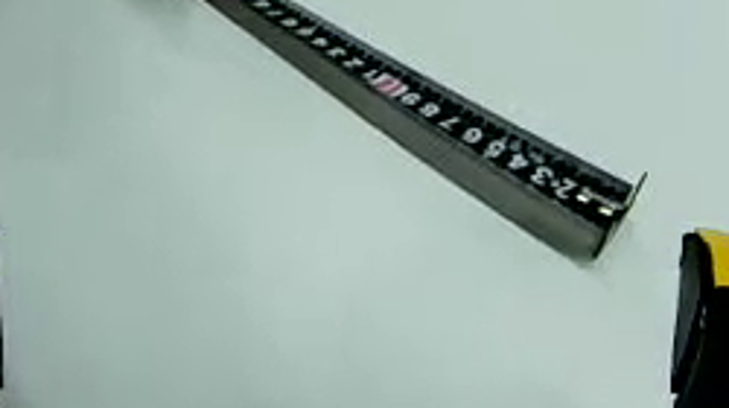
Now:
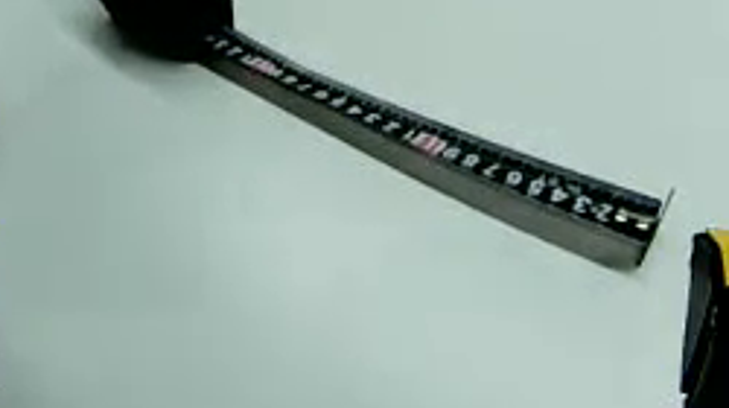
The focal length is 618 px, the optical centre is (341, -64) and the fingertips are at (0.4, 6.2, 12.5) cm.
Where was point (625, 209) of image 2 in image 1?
[589, 188]
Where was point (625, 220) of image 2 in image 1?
[587, 200]
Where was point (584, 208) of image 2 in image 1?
[544, 180]
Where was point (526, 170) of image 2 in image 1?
[487, 129]
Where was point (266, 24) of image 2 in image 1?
out of view
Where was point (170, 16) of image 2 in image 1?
out of view
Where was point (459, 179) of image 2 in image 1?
[415, 128]
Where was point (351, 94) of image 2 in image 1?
[320, 25]
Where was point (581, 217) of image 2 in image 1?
[538, 189]
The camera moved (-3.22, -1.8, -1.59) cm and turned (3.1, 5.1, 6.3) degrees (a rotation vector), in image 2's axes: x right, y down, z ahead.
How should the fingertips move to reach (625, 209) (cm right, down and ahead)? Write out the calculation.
Same point in image 1: (589, 188)
Lens distortion: too large to triangulate
Depth ≈ 19.8 cm
Right of the camera ≈ 10.6 cm
Down from the camera ≈ 10.2 cm
Offset = (right, down, depth) − fingertips = (10.6, 10.2, 19.8) − (0.4, 6.2, 12.5) = (10.2, 4.0, 7.3) cm
Between the fingers? no
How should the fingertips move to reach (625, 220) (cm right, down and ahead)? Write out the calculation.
Same point in image 1: (587, 200)
Lens distortion: too large to triangulate
Depth ≈ 19.4 cm
Right of the camera ≈ 10.5 cm
Down from the camera ≈ 10.5 cm
Offset = (right, down, depth) − fingertips = (10.5, 10.5, 19.4) − (0.4, 6.2, 12.5) = (10.1, 4.3, 6.9) cm
Between the fingers? no
